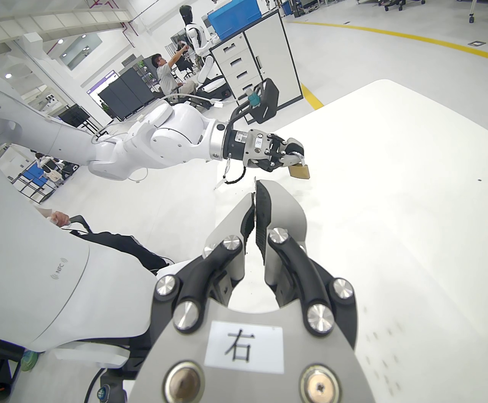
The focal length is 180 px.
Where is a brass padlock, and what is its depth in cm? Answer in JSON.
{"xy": [299, 171], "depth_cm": 41.3}
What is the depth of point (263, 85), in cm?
29.3
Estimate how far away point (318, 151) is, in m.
0.468
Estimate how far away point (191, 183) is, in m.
2.084
